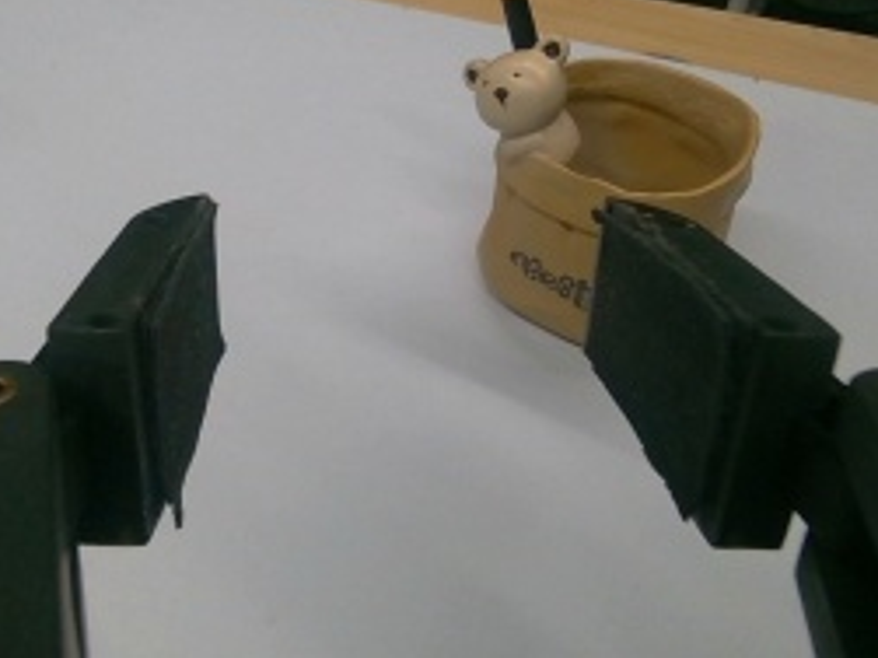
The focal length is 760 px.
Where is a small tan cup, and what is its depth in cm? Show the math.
Position in the image: (669, 127)
Edges: (533, 319), (694, 77)
Apparent size = sqrt((694 - 533)**2 + (319 - 77)**2) = 291 px
True size ~ 9.7 cm
Distance = focal length * true size / apparent size = 760 * 9.7 / 291 = 25.3 cm
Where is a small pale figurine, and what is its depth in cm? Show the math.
Position in the image: (519, 82)
Edges: (516, 51), (528, 152)
Apparent size = sqrt((528 - 516)**2 + (152 - 51)**2) = 102 px
True size ~ 3.0 cm
Distance = focal length * true size / apparent size = 760 * 3.0 / 102 = 22.4 cm
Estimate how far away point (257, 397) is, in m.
0.28
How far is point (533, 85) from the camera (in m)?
0.22
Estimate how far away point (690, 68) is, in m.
0.39
